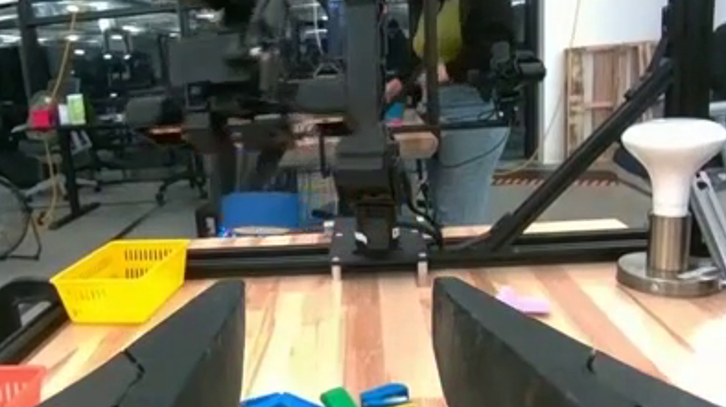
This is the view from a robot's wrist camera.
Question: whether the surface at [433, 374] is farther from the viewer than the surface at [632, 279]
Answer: no

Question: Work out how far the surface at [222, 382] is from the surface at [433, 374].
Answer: approximately 46.1 cm

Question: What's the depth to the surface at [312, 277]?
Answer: approximately 76.1 cm

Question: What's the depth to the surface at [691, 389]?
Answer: approximately 49.0 cm

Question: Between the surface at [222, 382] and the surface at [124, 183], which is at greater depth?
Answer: the surface at [124, 183]

